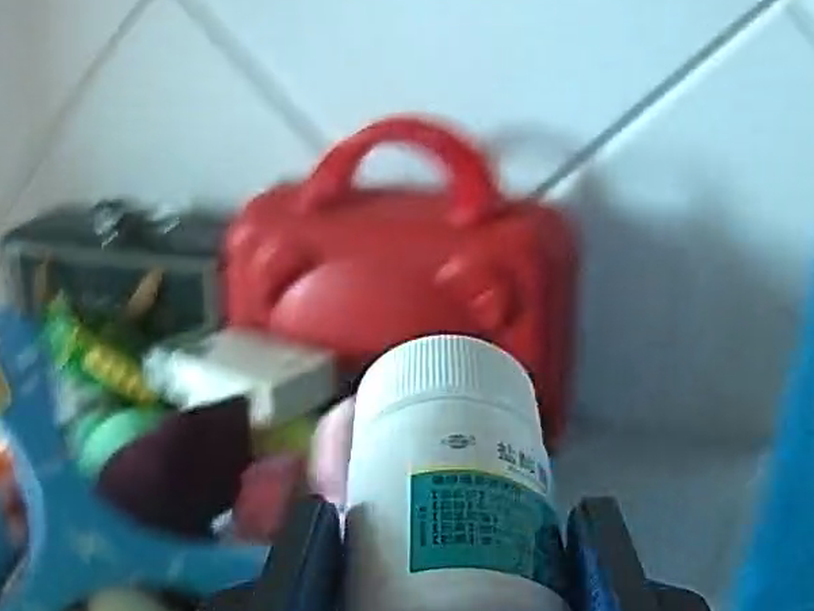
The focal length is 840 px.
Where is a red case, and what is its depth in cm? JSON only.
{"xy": [331, 264], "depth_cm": 66.4}
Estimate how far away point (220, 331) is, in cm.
67.2
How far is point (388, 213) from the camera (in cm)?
68.2
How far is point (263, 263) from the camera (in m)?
0.68
